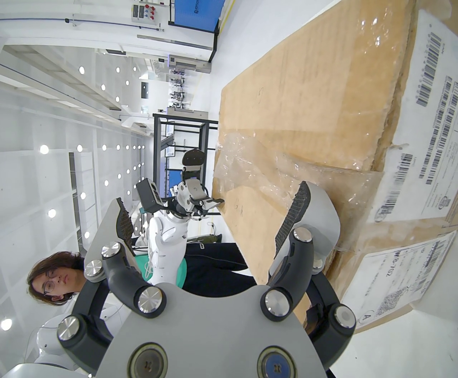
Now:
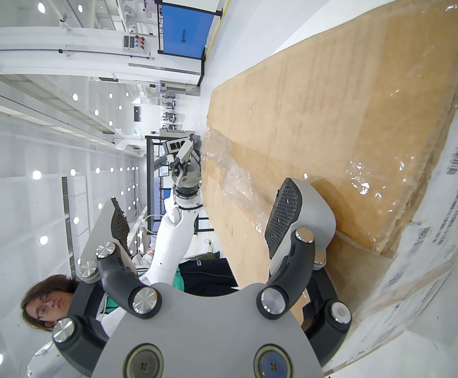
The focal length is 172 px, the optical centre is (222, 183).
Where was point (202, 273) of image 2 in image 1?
[204, 257]
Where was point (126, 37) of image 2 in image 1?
[135, 6]
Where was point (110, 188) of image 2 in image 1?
[116, 165]
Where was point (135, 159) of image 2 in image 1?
[141, 138]
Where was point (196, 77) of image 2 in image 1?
[207, 53]
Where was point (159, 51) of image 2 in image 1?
[169, 23]
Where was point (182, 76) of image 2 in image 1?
[193, 51]
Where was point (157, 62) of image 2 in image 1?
[168, 34]
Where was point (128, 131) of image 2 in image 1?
[135, 109]
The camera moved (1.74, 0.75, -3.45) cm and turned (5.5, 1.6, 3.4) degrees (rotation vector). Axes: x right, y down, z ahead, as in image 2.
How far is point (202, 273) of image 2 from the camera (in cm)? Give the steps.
In image 1: (204, 257)
Lens distortion: small
Corrected for the turn = (204, 257) rotated by (-5.5, -1.6, -3.4) degrees = (203, 279)
Disparity in y = 279 - 273 = 6 px, too small to triangulate
Depth by eye ≈ 93.7 cm
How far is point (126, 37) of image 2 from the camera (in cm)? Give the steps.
In image 1: (135, 6)
Lens distortion: too large to triangulate
Depth by eye ≈ 338.1 cm
